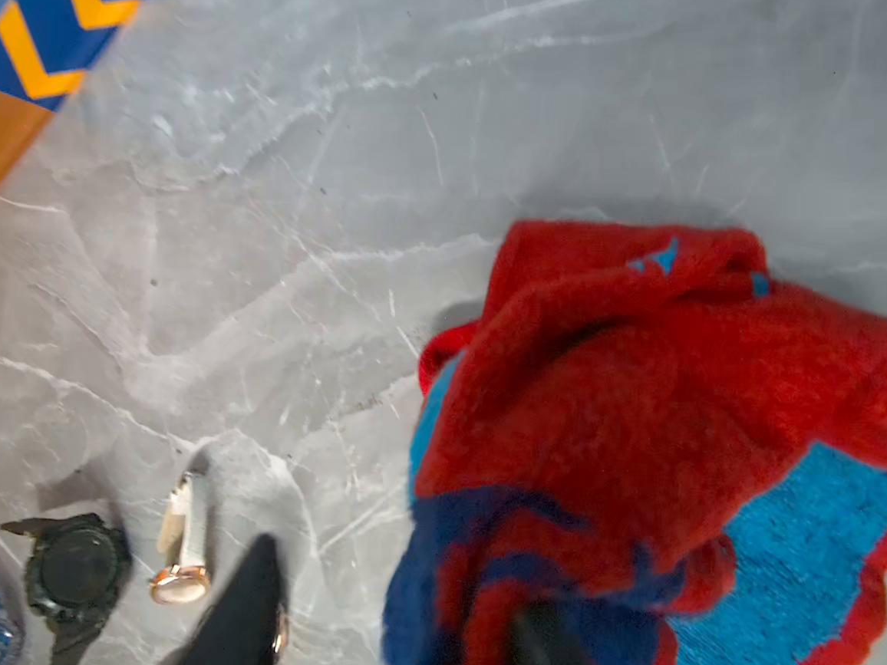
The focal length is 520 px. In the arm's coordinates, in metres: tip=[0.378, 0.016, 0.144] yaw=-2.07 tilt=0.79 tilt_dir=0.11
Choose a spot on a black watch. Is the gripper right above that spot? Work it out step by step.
Black watch: at (77, 570)
Where the gripper would land: (395, 568)
Gap right in the picture ≈ -0.268 m
Gap up in the picture ≈ -0.078 m
Picture right, in the arm's axes = (cos(yaw), sin(yaw)) = (cos(-2.07), sin(-2.07)) = (-0.479, -0.878)
Picture up, in the arm's axes = (-sin(yaw), cos(yaw)) = (0.878, -0.479)
Move = gap right × picture right + gap up × picture up = -0.268 × (-0.479, -0.878) + (-0.078) × (0.878, -0.479) = (0.060, 0.273) m
Goal = tip + move = (0.378, 0.016) + (0.060, 0.273) = (0.438, 0.289) m
Length of the move = √(0.060² + 0.273²) = 0.280 m
Lined up (within 0.02 m)? 0.280 ≥ 0.02, so no
